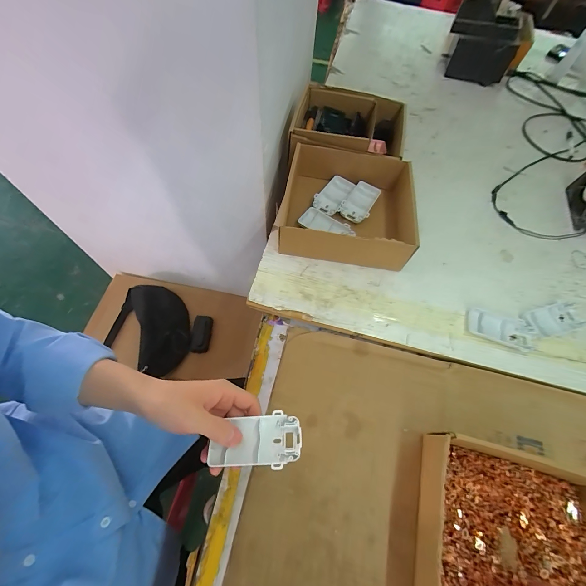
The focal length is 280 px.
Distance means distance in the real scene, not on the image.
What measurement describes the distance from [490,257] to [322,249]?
11.95 inches

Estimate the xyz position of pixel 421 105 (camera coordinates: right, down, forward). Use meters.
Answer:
(0.303, -0.441, 0.653)

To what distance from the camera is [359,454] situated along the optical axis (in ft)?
1.14

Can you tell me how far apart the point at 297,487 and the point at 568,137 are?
3.038 feet

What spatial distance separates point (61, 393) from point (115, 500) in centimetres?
16.6

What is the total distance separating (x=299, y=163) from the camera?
51.1cm

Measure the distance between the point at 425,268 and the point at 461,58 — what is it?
0.66 meters

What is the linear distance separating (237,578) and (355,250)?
0.42 meters

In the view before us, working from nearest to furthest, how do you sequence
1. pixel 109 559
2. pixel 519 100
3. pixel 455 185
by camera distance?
pixel 109 559 < pixel 455 185 < pixel 519 100

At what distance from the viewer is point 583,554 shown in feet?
0.94

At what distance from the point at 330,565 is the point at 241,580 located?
0.10m

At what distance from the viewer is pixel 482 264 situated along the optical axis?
0.48 metres

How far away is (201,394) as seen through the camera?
0.30 metres

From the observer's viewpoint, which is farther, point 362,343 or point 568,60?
point 568,60

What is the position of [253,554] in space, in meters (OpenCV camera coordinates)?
(-0.043, 0.287, 0.304)

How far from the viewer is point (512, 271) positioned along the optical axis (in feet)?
1.56

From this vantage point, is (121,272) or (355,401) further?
(121,272)

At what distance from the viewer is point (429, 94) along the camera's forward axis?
26.67 inches

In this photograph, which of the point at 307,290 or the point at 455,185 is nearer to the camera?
the point at 307,290

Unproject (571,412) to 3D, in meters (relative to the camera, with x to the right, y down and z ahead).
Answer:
(0.376, 0.162, 0.374)

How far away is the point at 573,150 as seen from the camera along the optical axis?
620 mm

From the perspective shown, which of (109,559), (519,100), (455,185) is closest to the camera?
(109,559)

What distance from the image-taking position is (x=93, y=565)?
0.32 meters
